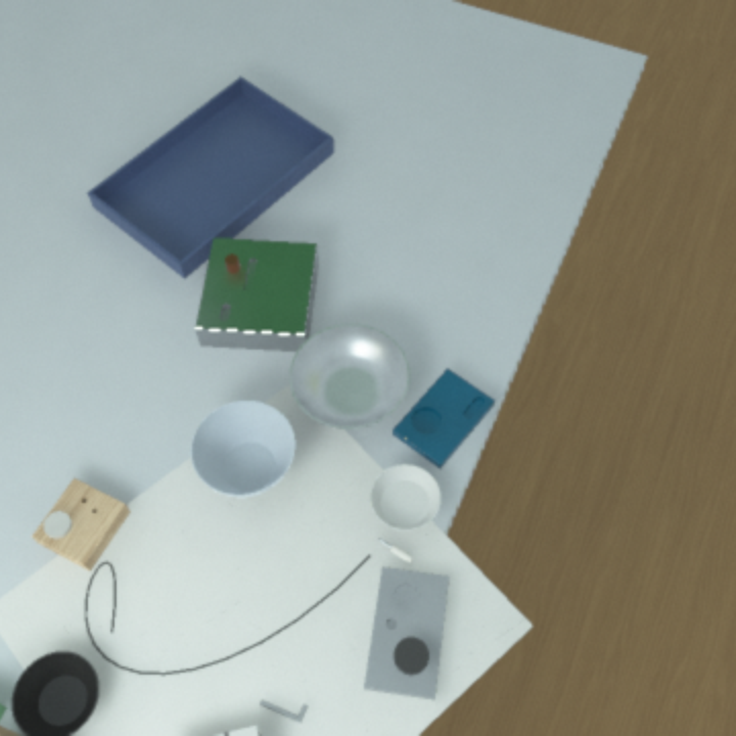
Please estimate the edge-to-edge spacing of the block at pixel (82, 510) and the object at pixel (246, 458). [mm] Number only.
88
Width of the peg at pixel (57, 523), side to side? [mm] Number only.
29
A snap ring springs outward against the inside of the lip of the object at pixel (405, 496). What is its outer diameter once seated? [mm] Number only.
75
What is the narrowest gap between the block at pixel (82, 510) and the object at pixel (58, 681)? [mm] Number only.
92
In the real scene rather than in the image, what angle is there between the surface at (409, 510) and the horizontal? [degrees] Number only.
1
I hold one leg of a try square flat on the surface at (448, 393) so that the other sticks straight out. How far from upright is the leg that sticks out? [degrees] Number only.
0
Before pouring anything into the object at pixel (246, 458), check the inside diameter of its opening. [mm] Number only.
112
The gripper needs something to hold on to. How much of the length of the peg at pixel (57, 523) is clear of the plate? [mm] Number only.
7
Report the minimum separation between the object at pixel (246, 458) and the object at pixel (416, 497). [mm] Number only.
93
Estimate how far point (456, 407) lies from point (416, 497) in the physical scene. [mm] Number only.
120
